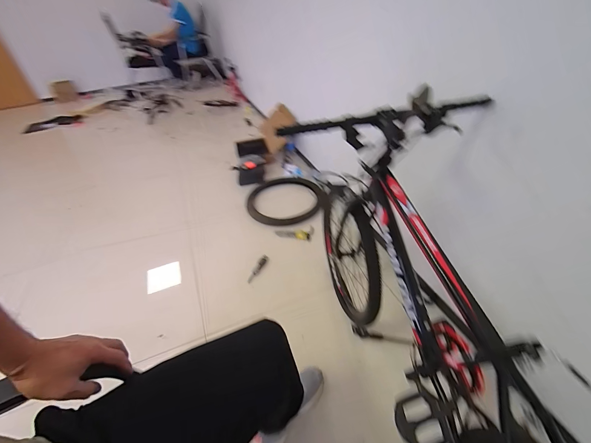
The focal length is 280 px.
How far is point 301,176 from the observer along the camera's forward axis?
1.836 m

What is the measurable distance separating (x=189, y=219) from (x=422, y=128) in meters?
1.385

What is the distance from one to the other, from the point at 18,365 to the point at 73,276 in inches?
50.98

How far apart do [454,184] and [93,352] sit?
3.175 ft

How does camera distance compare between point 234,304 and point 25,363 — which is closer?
point 25,363

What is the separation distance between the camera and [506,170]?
805 millimetres

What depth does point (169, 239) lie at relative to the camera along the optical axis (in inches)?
62.61

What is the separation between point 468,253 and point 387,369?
0.469 m

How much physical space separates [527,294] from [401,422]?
608 millimetres

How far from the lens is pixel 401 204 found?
0.646m

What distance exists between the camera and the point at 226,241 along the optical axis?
162.9cm

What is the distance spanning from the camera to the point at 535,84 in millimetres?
668

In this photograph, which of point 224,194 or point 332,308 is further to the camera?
point 224,194

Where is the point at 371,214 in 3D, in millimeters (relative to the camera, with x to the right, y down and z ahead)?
(235, -23, 872)

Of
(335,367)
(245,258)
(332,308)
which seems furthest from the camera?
(245,258)

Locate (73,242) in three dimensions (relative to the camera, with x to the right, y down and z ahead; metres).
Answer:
(-1.186, 0.110, 1.501)

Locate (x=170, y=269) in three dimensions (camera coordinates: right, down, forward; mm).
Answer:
(-696, 268, 1560)

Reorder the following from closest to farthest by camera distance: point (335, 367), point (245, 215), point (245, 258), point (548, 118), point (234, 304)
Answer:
point (548, 118) < point (335, 367) < point (234, 304) < point (245, 258) < point (245, 215)

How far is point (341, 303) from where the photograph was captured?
116.1 centimetres

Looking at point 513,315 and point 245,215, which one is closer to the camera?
point 513,315

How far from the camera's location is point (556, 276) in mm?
802

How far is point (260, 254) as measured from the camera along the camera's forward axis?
153.6 cm

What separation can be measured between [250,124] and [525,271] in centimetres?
236.1
